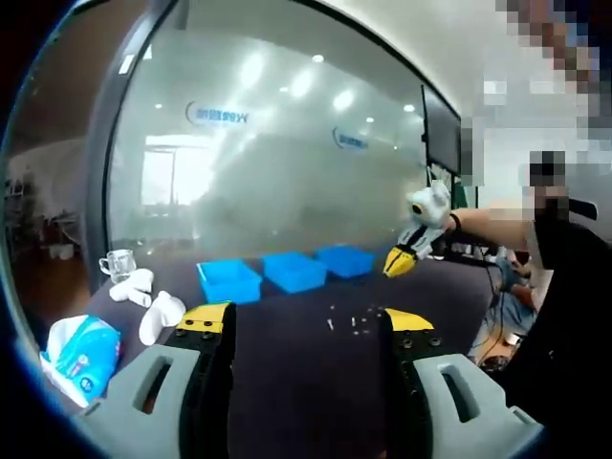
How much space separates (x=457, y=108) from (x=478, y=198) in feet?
5.133

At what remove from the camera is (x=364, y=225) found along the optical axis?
1.047 metres

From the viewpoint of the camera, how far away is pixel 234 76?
60.1cm

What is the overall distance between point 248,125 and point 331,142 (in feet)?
1.274

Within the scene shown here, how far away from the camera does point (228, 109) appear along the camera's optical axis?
617 mm

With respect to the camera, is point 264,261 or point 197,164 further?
point 197,164

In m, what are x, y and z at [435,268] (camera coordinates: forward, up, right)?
(0.600, -0.160, 0.432)

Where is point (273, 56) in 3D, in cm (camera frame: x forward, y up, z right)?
(66.3, 73.0, -17.1)

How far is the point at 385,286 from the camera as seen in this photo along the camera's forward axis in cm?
48.3

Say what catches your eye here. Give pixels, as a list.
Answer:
- tissue pack [76,350]
- person [559,287]
- blue bins [296,271]
- glass cup [118,263]

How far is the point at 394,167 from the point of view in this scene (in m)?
1.155

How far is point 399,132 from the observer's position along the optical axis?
1166mm

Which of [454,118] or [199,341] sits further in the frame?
[454,118]

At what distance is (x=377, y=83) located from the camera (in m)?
1.023

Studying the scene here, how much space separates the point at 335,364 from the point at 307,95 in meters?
0.946

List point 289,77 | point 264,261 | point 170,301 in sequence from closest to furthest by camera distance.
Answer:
point 170,301
point 264,261
point 289,77

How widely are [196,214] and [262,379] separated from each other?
58.2 centimetres

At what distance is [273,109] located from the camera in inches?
27.98
